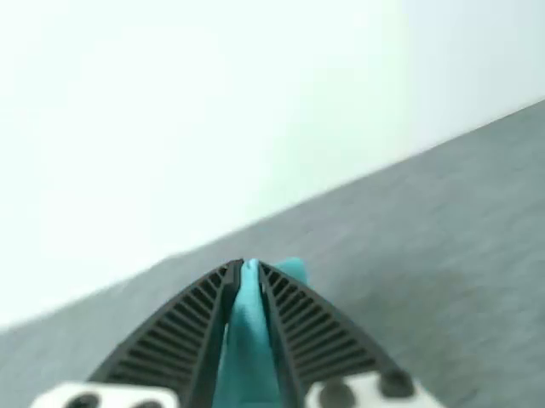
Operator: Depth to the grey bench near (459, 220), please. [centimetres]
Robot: 45.9 cm
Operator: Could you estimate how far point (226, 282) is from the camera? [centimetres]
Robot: 11.8 cm
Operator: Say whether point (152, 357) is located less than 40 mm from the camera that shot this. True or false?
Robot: false
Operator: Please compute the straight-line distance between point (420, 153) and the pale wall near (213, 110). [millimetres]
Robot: 300 mm
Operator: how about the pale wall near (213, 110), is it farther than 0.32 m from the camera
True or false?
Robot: true
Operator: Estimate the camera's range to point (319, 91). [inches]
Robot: 17.8 in
